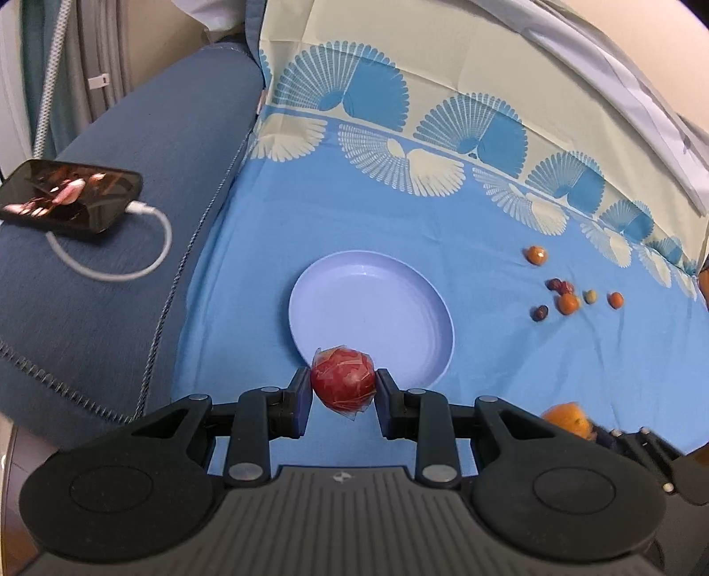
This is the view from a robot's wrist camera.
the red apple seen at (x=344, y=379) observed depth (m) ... 0.134
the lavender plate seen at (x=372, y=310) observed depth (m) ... 0.405
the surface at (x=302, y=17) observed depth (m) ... 0.446
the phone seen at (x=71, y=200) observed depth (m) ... 0.192
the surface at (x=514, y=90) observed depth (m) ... 0.532
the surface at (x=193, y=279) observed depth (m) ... 0.370
